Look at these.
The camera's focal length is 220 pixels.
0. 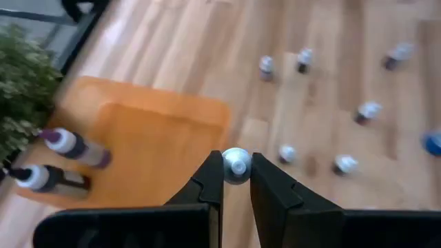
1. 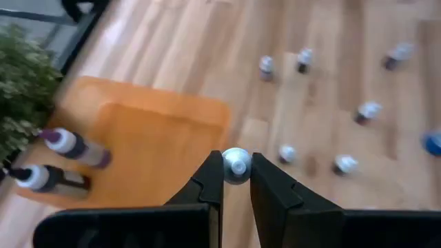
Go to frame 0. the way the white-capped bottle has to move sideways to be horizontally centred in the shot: right.
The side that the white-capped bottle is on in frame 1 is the left.
